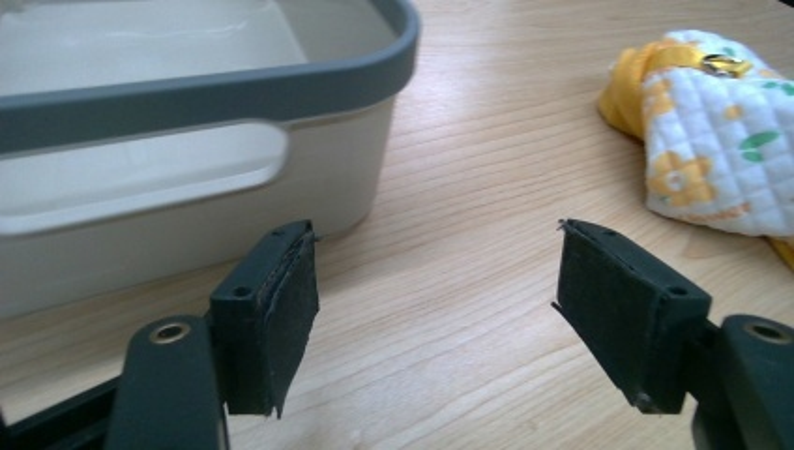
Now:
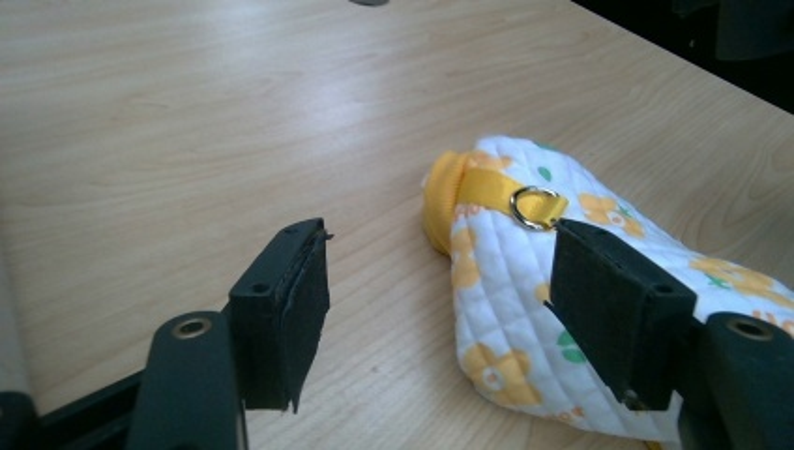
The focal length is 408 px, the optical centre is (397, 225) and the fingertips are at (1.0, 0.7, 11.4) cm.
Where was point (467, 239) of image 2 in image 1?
[661, 86]
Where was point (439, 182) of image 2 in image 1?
[626, 65]
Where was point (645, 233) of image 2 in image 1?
out of view
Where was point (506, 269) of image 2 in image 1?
[699, 99]
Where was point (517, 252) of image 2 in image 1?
[710, 87]
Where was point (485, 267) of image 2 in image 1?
[680, 100]
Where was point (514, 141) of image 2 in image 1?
[701, 32]
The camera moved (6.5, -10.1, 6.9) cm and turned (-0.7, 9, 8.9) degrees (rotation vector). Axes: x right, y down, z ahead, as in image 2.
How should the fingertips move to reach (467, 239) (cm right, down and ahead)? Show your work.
In image 1: (661, 86)
Lens distortion: small
Without the rotation = (661, 86) rotated by (0.7, -9, -8.9) degrees = (557, 60)
Disparity in y = 60 - 239 = -179 px
Pixels from centre = 60 - 225 = -165 px
Depth = (focal length * move down - pixels from centre * move ahead) / disparity = (408 * (-10.1) - (-165) * 6.9) / (-179) = (-4120.8 - (-1138.5)) / (-179) = -2982.3 / (-179) = 16.7 cm
Right of the camera = (x - centre x) * depth / focal length = (467 - 397) * 16.7 / 408 = 2.9 cm
Down from the camera = (y - centre y) * depth / focal length = (239 - 225) * 16.7 / 408 = 0.6 cm
Offset = (right, down, depth) - fingertips = (2.9, 0.6, 16.7) - (1.0, 0.7, 11.4) = (1.9, -0.1, 5.3) cm
Is that point where the fingertips would close? no
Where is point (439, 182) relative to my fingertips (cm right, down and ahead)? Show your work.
In image 1: (626, 65)
Lens distortion: small
Without the rotation = (626, 65) rotated by (0.7, -9, -8.9) degrees = (524, 43)
Disparity in y = 43 - 182 = -139 px
Pixels from centre = 43 - 225 = -182 px
Depth = (focal length * move down - pixels from centre * move ahead) / disparity = (408 * (-10.1) - (-182) * 6.9) / (-139) = (-4120.8 - (-1255.8)) / (-139) = -2865 / (-139) = 20.6 cm
Right of the camera = (x - centre x) * depth / focal length = (439 - 397) * 20.6 / 408 = 2.1 cm
Down from the camera = (y - centre y) * depth / focal length = (182 - 225) * 20.6 / 408 = -2.2 cm
Offset = (right, down, depth) - fingertips = (2.1, -2.2, 20.6) - (1.0, 0.7, 11.4) = (1.1, -2.9, 9.2) cm
Is that point where the fingertips would close? no
